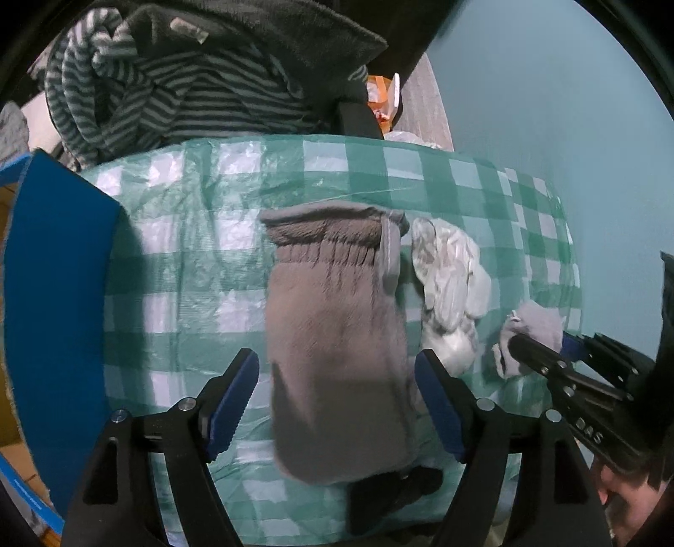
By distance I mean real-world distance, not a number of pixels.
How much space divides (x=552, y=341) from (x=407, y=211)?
0.514 ft

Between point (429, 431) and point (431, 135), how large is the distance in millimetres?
774

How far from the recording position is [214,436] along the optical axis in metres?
0.06

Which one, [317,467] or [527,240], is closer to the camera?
[317,467]

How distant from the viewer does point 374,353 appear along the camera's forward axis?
15.0cm

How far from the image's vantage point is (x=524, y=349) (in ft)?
0.45

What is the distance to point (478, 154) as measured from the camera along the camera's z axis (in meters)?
0.47

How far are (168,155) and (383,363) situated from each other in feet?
0.78

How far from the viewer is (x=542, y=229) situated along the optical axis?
0.23m

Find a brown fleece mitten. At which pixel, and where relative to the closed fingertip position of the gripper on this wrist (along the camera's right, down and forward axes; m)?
[337, 337], offset (0.001, -0.006, 0.008)

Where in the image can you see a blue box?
(55, 295)

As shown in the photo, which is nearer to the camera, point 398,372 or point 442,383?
point 442,383

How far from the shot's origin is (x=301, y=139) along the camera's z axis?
0.19 metres

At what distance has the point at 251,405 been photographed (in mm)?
169

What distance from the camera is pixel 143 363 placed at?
155 mm

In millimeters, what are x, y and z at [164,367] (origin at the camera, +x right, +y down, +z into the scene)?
(-130, 64, 159)

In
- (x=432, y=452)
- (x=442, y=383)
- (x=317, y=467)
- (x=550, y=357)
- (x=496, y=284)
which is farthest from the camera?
(x=496, y=284)

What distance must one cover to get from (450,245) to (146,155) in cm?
26.7

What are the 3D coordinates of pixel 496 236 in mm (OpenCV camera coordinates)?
(161, -47, 219)
